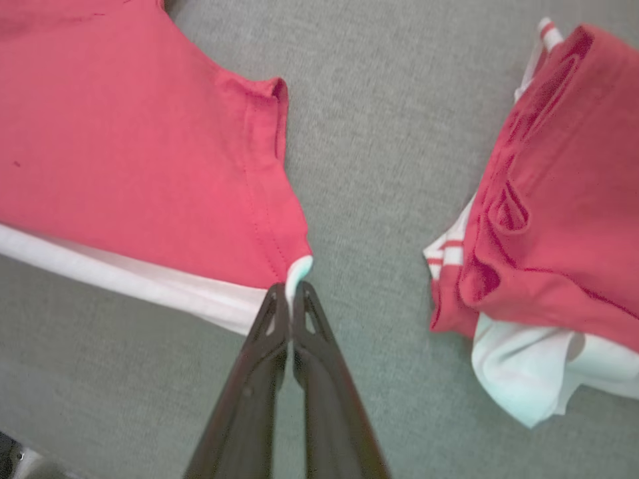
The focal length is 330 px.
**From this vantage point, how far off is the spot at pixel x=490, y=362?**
Approximately 0.152 m

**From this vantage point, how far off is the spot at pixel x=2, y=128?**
Approximately 0.174 m

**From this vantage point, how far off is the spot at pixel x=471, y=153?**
Approximately 0.190 m

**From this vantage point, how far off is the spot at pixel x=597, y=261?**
Approximately 0.155 m

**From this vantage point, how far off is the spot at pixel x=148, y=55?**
Approximately 0.184 m

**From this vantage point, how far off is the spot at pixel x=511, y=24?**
Approximately 0.212 m

